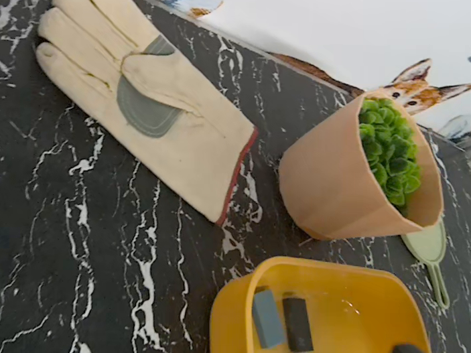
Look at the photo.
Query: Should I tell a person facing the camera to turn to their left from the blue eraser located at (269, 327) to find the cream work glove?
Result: no
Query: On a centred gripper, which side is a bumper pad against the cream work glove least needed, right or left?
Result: right
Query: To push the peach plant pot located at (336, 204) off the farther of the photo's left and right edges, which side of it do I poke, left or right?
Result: right
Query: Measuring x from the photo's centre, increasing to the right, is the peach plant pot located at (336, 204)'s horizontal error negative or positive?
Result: positive
